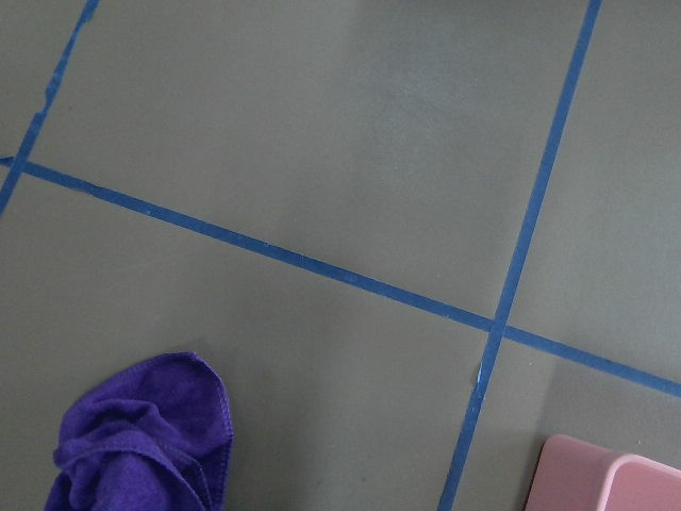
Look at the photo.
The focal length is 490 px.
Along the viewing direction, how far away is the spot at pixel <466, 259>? 38.8 centimetres
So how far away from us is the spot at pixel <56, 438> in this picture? 36.7 centimetres
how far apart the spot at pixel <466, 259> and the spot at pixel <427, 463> 15.8 centimetres
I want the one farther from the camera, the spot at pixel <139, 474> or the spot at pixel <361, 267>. the spot at pixel <361, 267>
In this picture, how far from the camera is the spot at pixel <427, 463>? 36.7 centimetres
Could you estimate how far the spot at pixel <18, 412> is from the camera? 36.9 centimetres
